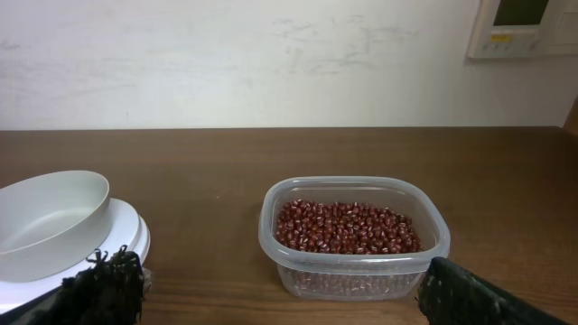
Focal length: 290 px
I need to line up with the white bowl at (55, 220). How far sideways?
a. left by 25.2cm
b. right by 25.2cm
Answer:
a
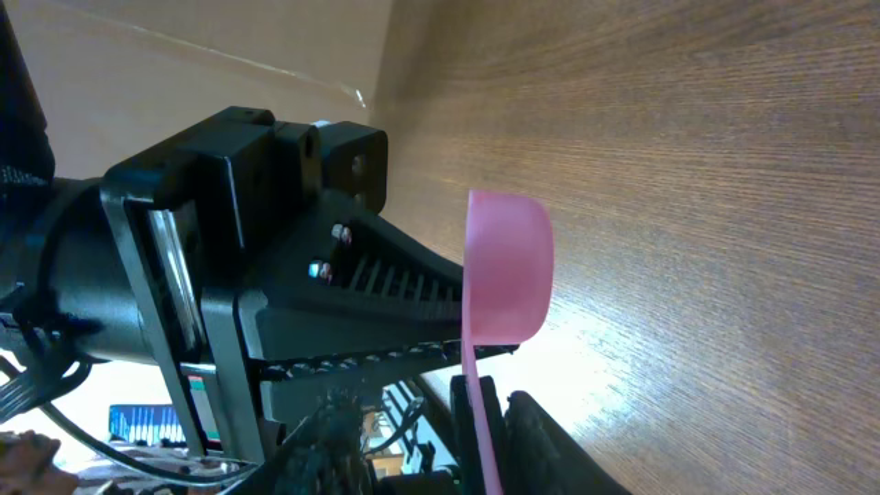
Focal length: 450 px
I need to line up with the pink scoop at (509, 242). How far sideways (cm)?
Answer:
right by 1.9cm
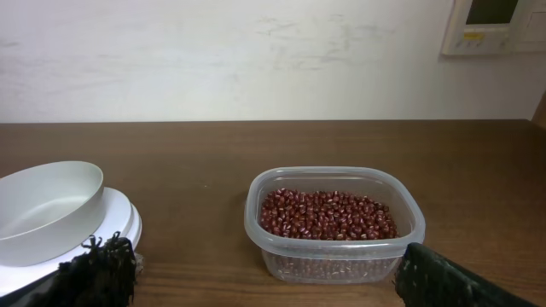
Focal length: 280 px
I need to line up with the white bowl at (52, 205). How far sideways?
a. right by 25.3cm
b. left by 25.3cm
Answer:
b
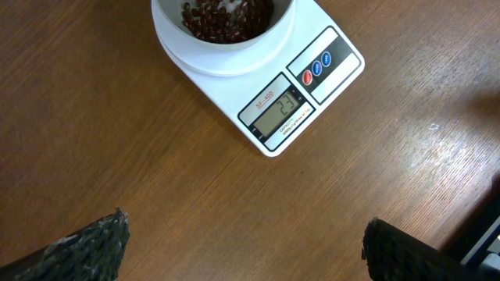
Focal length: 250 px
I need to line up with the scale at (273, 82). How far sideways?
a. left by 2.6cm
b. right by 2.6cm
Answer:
b
